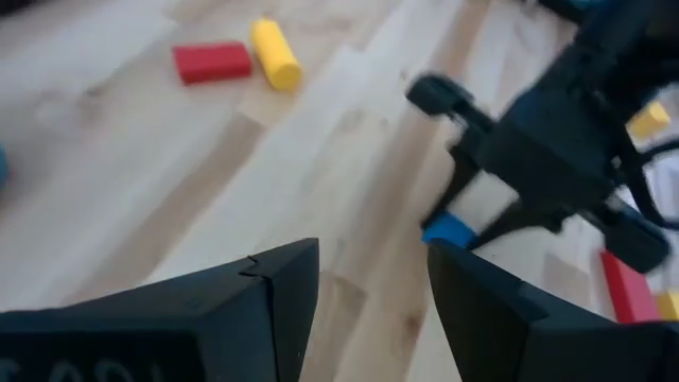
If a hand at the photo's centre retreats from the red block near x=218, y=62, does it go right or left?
right
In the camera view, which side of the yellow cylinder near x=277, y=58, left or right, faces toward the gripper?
right
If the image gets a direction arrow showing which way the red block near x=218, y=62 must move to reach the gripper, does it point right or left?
right
